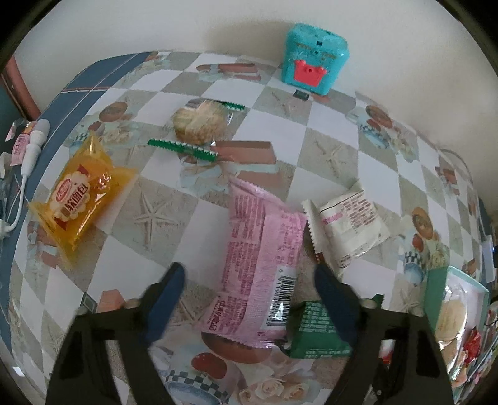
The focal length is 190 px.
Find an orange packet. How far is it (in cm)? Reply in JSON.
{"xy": [89, 182], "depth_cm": 11.0}
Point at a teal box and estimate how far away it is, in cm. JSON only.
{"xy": [303, 66], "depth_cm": 18.1}
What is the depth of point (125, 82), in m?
0.209
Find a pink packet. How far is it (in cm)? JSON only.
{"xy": [248, 312], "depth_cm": 9.4}
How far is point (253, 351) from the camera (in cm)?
11.4
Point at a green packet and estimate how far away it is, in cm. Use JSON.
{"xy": [313, 336], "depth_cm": 9.7}
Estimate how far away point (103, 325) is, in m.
0.049
